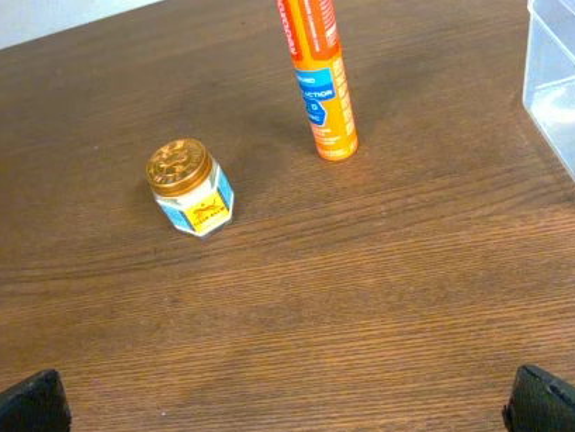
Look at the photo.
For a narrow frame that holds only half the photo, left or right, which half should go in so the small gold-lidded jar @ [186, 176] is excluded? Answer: right
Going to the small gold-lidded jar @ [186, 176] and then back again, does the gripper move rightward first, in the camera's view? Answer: no
